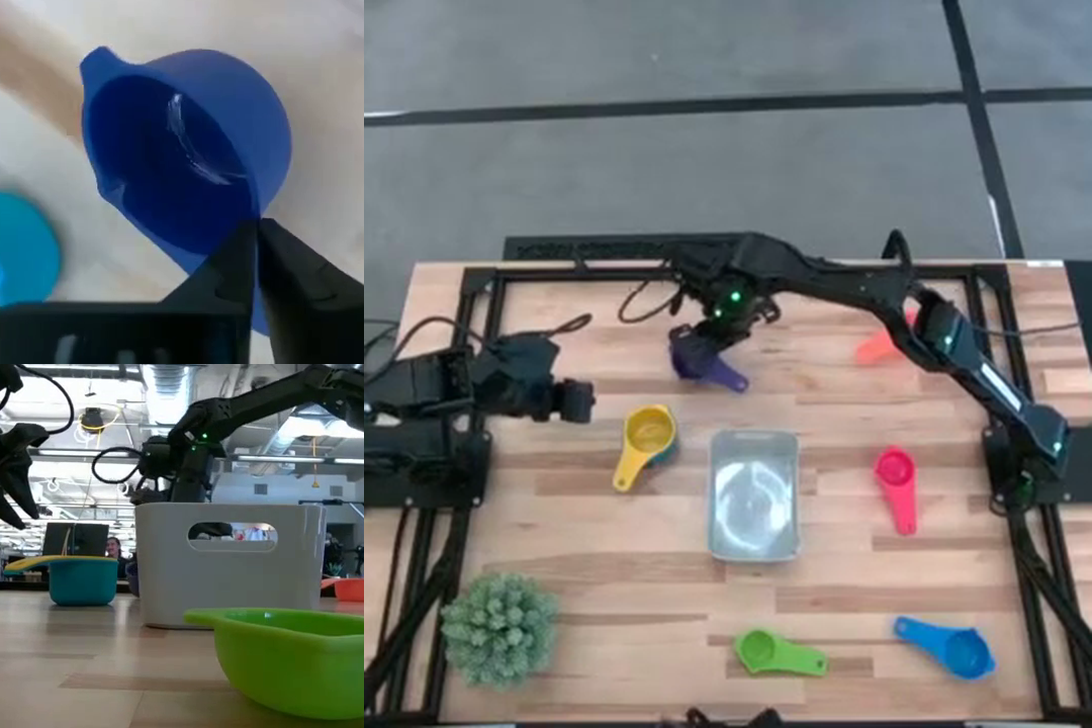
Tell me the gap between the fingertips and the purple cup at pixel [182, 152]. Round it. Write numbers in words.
seven centimetres
